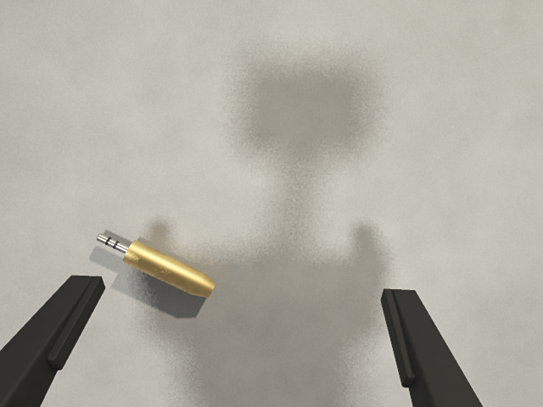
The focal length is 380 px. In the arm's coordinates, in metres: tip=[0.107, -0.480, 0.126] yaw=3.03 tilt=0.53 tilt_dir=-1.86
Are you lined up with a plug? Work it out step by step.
Plug: at (162, 267)
Where the gripper would land: (242, 243)
Offset right in the image ≈ -0.032 m
Offset up in the image ≈ -0.009 m
Image right, in the arm's axes = (cos(yaw), sin(yaw)) = (cos(3.03), sin(3.03)) = (-0.994, 0.111)
Image up, in the arm's axes = (-sin(yaw), cos(yaw)) = (-0.111, -0.994)
Move = offset right × image right + offset up × image up = -0.032 × (-0.994, 0.111) + (-0.009) × (-0.111, -0.994) = (0.033, 0.005) m
Goal = tip + move = (0.107, -0.480) + (0.033, 0.005) = (0.140, -0.475) m
Distance to move = √(0.033² + 0.005²) = 0.033 m
Lined up (within 0.02 m)? 0.033 ≥ 0.02, so no
